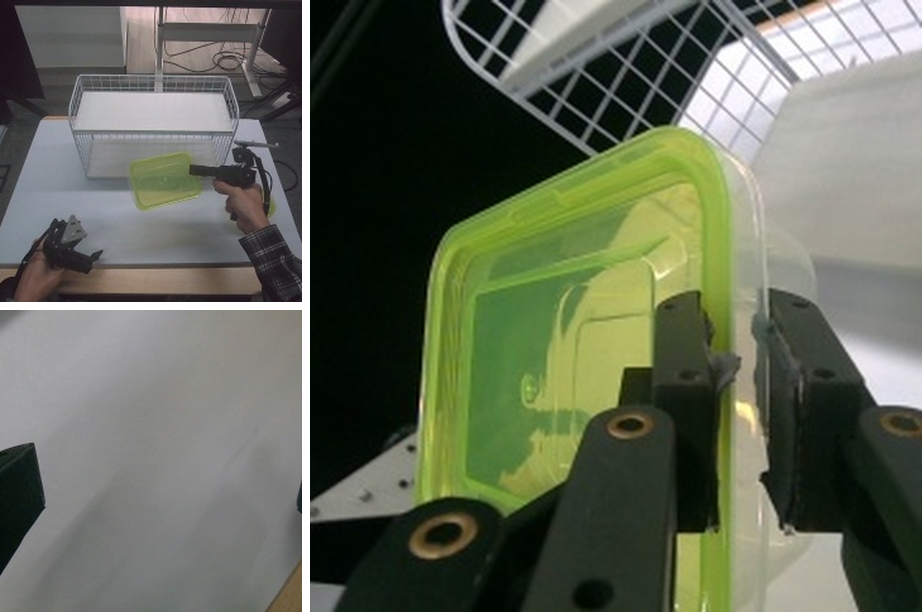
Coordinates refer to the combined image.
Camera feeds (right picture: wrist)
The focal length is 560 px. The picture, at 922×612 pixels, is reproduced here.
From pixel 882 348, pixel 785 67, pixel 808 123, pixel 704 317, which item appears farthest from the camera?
pixel 785 67

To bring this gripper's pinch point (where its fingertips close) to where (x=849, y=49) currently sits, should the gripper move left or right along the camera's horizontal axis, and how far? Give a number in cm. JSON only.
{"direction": "right", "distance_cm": 15.2}

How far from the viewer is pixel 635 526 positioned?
0.181 ft

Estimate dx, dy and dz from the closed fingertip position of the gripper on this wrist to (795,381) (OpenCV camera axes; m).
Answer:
(0.003, 0.005, -0.032)

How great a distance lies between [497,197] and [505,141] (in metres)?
0.116

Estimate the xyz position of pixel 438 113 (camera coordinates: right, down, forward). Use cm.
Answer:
(-33.8, -37.2, 111.7)

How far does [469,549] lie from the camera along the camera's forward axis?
5.7cm

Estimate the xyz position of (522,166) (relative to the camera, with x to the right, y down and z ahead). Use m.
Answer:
(-0.192, -0.292, 1.197)

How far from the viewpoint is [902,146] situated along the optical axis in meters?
0.303

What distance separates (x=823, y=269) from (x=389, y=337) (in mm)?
1024

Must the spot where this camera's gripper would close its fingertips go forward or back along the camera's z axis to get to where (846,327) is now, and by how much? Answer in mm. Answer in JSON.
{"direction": "forward", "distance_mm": 188}

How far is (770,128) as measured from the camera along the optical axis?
1.412 ft

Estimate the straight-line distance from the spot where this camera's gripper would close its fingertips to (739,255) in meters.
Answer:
0.019

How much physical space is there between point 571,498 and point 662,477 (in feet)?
0.034

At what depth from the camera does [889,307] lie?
27.9cm

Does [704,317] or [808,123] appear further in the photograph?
[808,123]

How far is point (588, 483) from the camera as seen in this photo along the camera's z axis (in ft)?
0.205

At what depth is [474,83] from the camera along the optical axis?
1.131m

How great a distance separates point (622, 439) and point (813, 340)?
0.037 m

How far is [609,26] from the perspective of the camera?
0.209 metres

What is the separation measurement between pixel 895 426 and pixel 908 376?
0.703 feet

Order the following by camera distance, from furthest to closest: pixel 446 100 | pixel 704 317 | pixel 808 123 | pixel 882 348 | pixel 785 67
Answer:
pixel 446 100 → pixel 785 67 → pixel 808 123 → pixel 882 348 → pixel 704 317

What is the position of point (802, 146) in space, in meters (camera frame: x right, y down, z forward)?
(0.134, -0.114, 0.382)

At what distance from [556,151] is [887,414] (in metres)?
1.210

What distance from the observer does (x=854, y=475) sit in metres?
0.068

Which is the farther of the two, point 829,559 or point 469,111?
point 469,111
